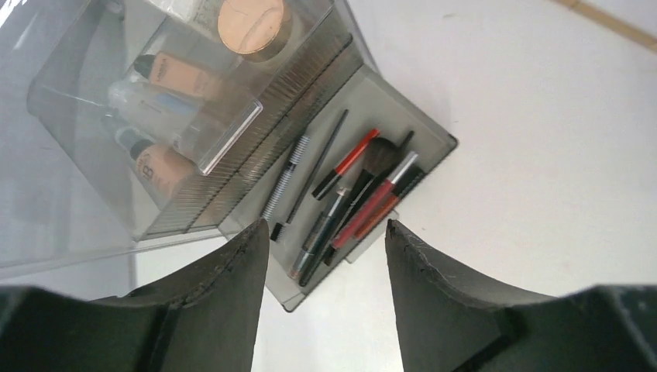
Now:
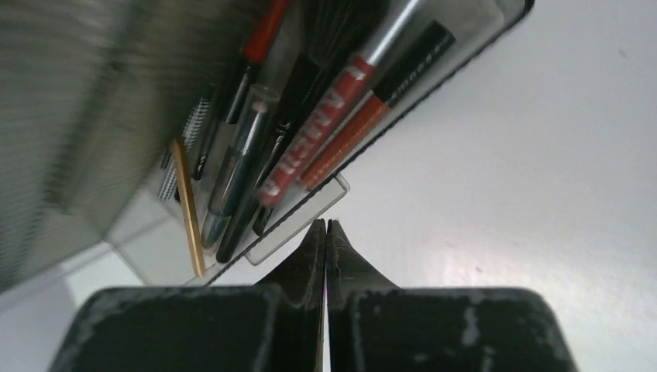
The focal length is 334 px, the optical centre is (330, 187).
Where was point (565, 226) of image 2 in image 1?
[456, 196]
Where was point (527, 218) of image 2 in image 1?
[439, 195]
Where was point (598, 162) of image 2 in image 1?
[460, 164]
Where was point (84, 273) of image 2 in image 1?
hidden
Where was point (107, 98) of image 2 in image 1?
[276, 126]
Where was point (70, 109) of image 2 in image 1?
[269, 126]
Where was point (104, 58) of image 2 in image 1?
[284, 111]
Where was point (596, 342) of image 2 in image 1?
[487, 259]
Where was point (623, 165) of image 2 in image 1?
[470, 164]
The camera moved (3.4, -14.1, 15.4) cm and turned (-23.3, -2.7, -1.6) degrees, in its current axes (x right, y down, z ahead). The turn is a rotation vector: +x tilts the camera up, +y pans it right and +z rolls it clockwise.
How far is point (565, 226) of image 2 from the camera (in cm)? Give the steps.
Same point in image 1: (456, 196)
Lens distortion: small
Without the rotation = (456, 196) rotated by (23.3, 2.7, 1.6) degrees = (486, 57)
Shift in y = 57 - 226 = -169 px
Pixels from centre = 57 - 187 = -130 px
Depth = (focal length × move down - pixels from centre × move ahead) / shift = (334 × (-14.1) - (-130) × 15.4) / (-169) = (-4709.4 - (-2002)) / (-169) = -2707.4 / (-169) = 16.0 cm
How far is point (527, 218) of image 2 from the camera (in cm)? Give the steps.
Same point in image 1: (439, 195)
Lens distortion: small
Without the rotation = (439, 195) rotated by (23.3, 2.7, 1.6) degrees = (468, 55)
Shift in y = 55 - 218 = -163 px
Pixels from centre = 55 - 187 = -132 px
Depth = (focal length × move down - pixels from centre × move ahead) / shift = (334 × (-14.1) - (-132) × 15.4) / (-163) = (-4709.4 - (-2032.8)) / (-163) = -2676.6 / (-163) = 16.4 cm
